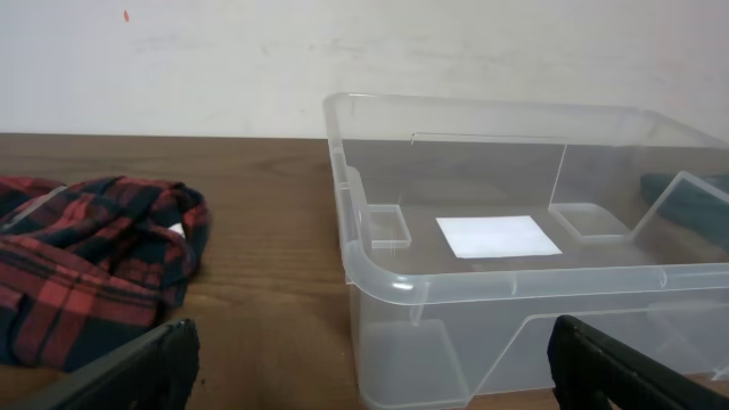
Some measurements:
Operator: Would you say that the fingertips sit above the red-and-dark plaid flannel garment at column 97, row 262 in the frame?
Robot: no
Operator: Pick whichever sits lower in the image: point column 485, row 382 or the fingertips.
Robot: point column 485, row 382
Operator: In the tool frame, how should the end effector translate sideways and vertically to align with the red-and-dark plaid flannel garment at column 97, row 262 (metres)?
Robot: left by 0.204m; down by 0.089m
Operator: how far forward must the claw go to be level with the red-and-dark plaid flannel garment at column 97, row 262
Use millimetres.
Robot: 159mm
